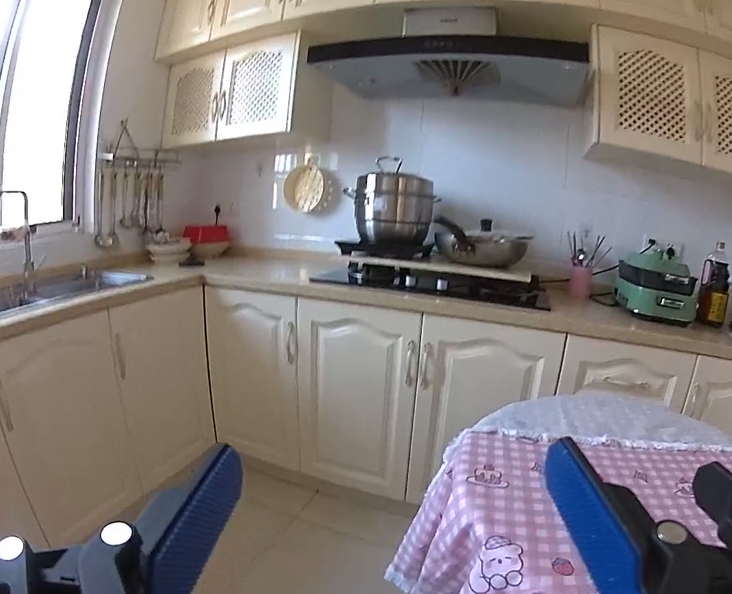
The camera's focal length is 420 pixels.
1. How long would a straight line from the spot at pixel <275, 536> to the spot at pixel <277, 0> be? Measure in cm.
194.6
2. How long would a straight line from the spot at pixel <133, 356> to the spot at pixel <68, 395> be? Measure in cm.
26.1
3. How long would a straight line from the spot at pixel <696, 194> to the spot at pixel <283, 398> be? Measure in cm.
174.4
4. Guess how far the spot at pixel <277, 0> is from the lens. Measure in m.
1.326
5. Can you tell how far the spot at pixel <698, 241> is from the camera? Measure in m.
1.256
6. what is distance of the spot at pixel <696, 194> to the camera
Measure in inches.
48.6
